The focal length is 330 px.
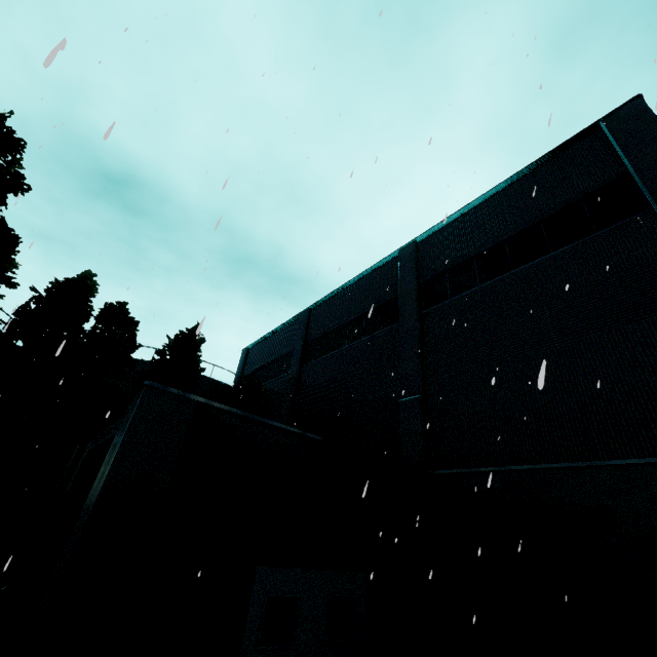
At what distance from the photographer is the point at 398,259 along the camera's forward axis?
1542 cm

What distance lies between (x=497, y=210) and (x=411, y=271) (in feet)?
12.8

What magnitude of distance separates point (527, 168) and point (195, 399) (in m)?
13.2

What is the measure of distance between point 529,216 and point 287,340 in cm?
1467

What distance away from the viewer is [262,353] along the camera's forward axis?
933 inches

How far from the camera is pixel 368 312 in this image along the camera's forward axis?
15984 millimetres

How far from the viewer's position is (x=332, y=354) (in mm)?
16688

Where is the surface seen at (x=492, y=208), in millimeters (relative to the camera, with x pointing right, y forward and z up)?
(6242, 12523, 4559)

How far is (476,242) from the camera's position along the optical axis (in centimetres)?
1239

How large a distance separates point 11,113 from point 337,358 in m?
15.1

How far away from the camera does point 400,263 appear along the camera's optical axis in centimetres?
1516

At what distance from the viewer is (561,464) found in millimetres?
7312

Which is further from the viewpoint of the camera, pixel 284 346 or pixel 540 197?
pixel 284 346

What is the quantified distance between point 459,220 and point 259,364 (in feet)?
51.8

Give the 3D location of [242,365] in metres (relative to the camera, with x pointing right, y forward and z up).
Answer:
(-6.56, 25.12, -2.87)

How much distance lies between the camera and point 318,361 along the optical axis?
1738 centimetres

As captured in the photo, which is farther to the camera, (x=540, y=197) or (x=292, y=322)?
(x=292, y=322)

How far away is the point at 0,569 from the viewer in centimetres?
1058

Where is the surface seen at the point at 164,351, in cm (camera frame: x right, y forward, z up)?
(-821, 1647, -116)

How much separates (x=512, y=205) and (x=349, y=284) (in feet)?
28.5
